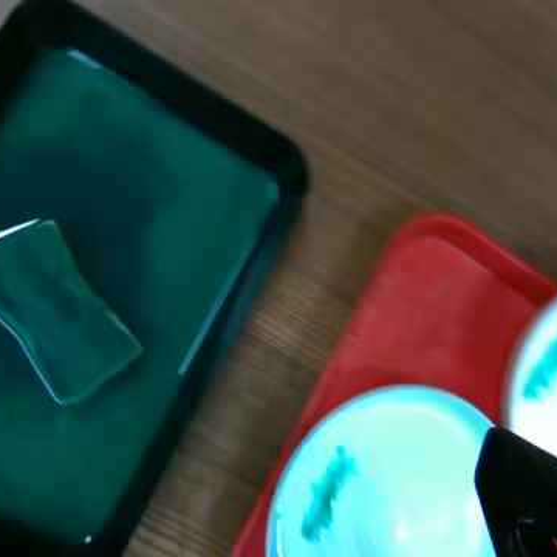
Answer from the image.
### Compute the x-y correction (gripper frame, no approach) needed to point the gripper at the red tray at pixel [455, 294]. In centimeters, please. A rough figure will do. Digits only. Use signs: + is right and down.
+16, +9

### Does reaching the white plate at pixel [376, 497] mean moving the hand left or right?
right

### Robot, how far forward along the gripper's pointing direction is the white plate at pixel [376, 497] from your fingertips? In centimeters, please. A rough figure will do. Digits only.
16

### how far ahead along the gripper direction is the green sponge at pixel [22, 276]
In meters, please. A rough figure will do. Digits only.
0.18

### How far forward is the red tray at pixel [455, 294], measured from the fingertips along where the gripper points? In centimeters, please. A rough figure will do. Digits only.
24

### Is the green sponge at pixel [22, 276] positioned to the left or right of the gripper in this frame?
left

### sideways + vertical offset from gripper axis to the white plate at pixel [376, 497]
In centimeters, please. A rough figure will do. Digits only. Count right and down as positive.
+10, +20

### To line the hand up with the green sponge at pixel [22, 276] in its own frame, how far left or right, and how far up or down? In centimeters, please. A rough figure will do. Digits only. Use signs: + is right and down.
-12, +5

